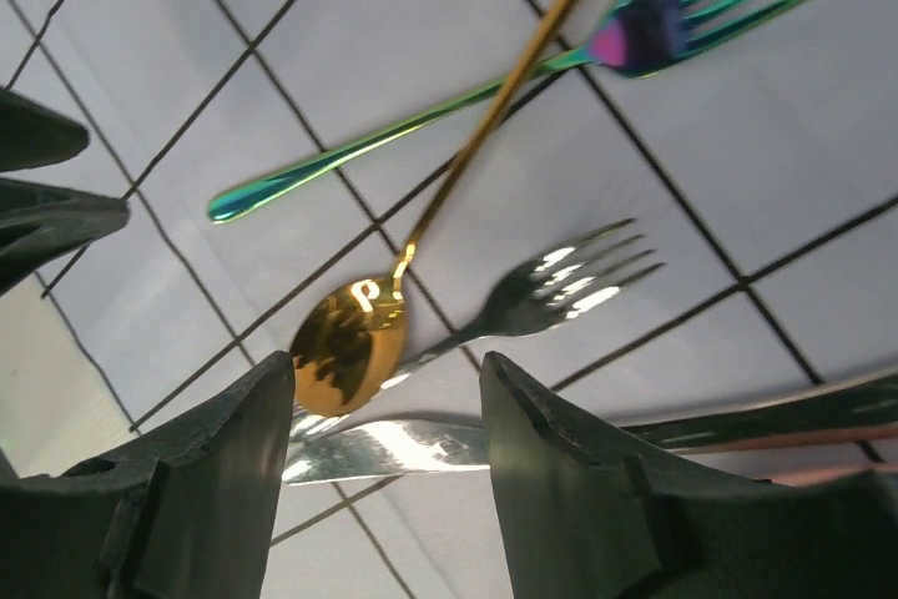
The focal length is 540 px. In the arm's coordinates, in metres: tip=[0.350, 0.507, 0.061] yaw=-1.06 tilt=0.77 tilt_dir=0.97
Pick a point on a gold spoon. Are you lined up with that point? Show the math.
Gold spoon: at (347, 346)
Where the gripper would land if it went straight down: (440, 320)
Gap right in the image ≈ -0.028 m
Gap up in the image ≈ -0.007 m
Image right, in the arm's axes = (cos(yaw), sin(yaw)) = (cos(-1.06), sin(-1.06)) = (0.489, -0.872)
Image up, in the arm's axes = (-sin(yaw), cos(yaw)) = (0.872, 0.489)
Move = gap right · image right + gap up · image up = -0.028 · (0.489, -0.872) + (-0.007) · (0.872, 0.489) = (-0.020, 0.021) m
Target = tip + move = (0.350, 0.507) + (-0.020, 0.021) = (0.330, 0.528) m
Length of the move = √((-0.020)² + 0.021²) = 0.029 m
Lined up (within 0.02 m)? 0.029 ≥ 0.02, so no
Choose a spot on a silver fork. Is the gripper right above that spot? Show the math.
Silver fork: at (559, 283)
Where the gripper would land if it went straight down: (440, 320)
Gap right in the image ≈ 0.039 m
Gap up in the image ≈ 0.017 m
Image right, in the arm's axes = (cos(yaw), sin(yaw)) = (cos(-1.06), sin(-1.06)) = (0.489, -0.872)
Image up, in the arm's axes = (-sin(yaw), cos(yaw)) = (0.872, 0.489)
Move = gap right · image right + gap up · image up = 0.039 · (0.489, -0.872) + 0.017 · (0.872, 0.489) = (0.034, -0.026) m
Target = tip + move = (0.350, 0.507) + (0.034, -0.026) = (0.384, 0.481) m
Length of the move = √(0.034² + (-0.026)²) = 0.043 m
Lined up (within 0.02 m)? 0.043 ≥ 0.02, so no
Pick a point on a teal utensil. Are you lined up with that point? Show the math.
Teal utensil: at (655, 31)
Where the gripper would land if it went straight down: (440, 320)
Gap right in the image ≈ 0.061 m
Gap up in the image ≈ 0.091 m
Image right, in the arm's axes = (cos(yaw), sin(yaw)) = (cos(-1.06), sin(-1.06)) = (0.489, -0.872)
Image up, in the arm's axes = (-sin(yaw), cos(yaw)) = (0.872, 0.489)
Move = gap right · image right + gap up · image up = 0.061 · (0.489, -0.872) + 0.091 · (0.872, 0.489) = (0.109, -0.009) m
Target = tip + move = (0.350, 0.507) + (0.109, -0.009) = (0.459, 0.498) m
Length of the move = √(0.109² + (-0.009)²) = 0.109 m
Lined up (within 0.02 m)? 0.109 ≥ 0.02, so no
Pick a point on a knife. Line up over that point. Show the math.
Knife: at (861, 408)
Where the gripper would land if it went straight down: (440, 320)
Gap right in the image ≈ 0.122 m
Gap up in the image ≈ -0.011 m
Image right, in the arm's axes = (cos(yaw), sin(yaw)) = (cos(-1.06), sin(-1.06)) = (0.489, -0.872)
Image up, in the arm's axes = (-sin(yaw), cos(yaw)) = (0.872, 0.489)
Move = gap right · image right + gap up · image up = 0.122 · (0.489, -0.872) + (-0.011) · (0.872, 0.489) = (0.050, -0.112) m
Target = tip + move = (0.350, 0.507) + (0.050, -0.112) = (0.400, 0.395) m
Length of the move = √(0.050² + (-0.112)²) = 0.123 m
Lined up before the move (within 0.02 m)? 0.123 ≥ 0.02, so no
